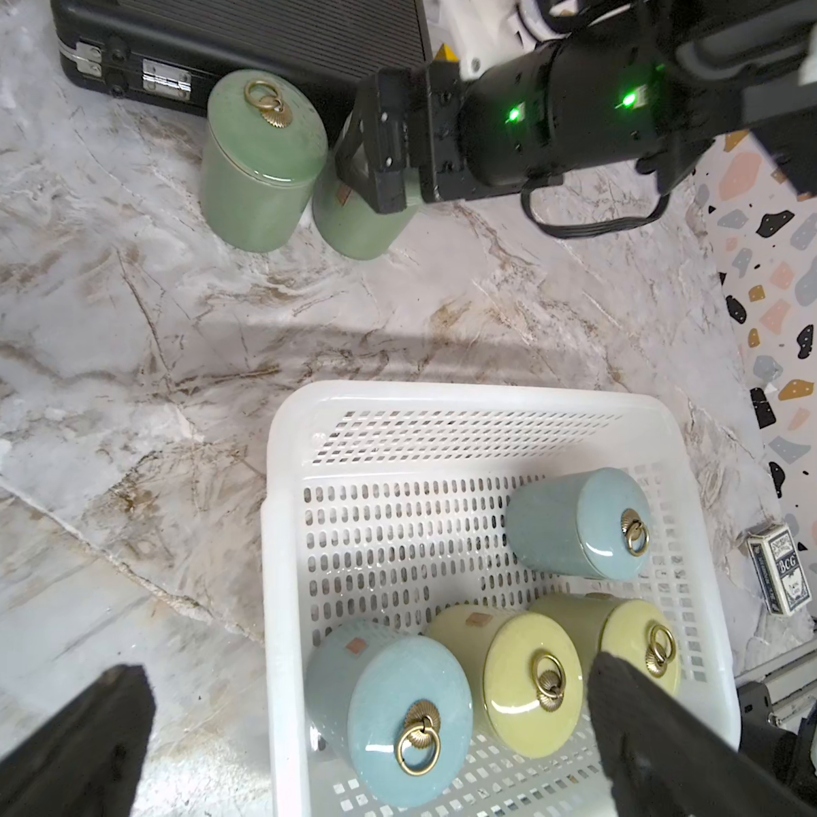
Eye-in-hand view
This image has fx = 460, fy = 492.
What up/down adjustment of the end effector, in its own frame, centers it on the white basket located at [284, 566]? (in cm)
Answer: down by 7.4cm
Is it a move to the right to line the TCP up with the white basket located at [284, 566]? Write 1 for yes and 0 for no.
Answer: 0
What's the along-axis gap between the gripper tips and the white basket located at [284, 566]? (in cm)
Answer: 11.2cm
